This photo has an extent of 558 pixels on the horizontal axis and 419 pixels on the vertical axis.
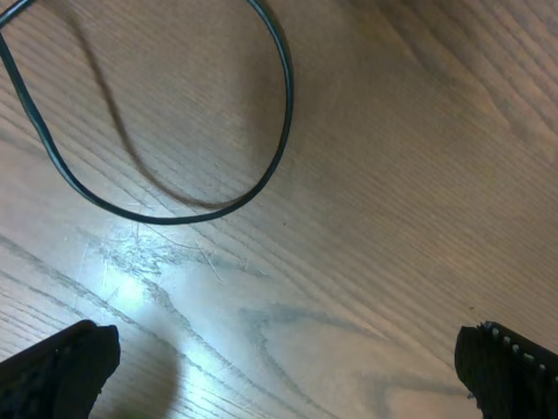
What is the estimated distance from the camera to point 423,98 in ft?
0.852

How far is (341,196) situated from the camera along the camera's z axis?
26.5cm

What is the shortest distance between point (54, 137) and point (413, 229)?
25.1 cm

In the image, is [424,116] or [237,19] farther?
[424,116]

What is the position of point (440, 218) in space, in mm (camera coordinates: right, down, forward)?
(119, 6, 275)

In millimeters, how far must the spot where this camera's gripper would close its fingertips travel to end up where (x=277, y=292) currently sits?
179

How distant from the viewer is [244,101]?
249 mm

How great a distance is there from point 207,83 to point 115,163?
79mm

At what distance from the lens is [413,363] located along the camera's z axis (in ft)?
0.959

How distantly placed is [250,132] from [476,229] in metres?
0.182

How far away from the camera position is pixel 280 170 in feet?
0.848

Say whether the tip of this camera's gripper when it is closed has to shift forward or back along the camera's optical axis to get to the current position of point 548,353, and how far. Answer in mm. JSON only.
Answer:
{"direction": "back", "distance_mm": 22}

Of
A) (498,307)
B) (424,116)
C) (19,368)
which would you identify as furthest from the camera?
(498,307)

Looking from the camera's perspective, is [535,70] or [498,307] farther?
[498,307]

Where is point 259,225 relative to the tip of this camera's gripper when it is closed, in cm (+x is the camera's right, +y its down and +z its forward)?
(-1.5, -2.3, 16.8)

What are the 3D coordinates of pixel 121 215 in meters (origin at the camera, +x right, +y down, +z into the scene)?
(-0.105, 0.004, 0.254)

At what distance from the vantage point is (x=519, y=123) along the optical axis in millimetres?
269

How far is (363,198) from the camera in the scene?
0.267 metres

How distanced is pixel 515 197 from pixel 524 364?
24.5 cm

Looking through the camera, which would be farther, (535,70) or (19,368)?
(535,70)

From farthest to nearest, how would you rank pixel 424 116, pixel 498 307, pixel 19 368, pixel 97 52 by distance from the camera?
pixel 498 307 > pixel 424 116 > pixel 97 52 > pixel 19 368

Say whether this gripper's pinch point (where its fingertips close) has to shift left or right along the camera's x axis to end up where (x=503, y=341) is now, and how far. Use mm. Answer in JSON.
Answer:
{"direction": "right", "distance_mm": 48}

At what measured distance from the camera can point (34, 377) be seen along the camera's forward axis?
0.234 feet

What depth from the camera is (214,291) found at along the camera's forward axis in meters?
0.268

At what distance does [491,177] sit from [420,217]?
61 millimetres

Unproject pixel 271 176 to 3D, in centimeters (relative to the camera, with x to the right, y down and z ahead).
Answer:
(-0.5, -2.3, 25.9)

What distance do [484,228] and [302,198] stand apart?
141mm
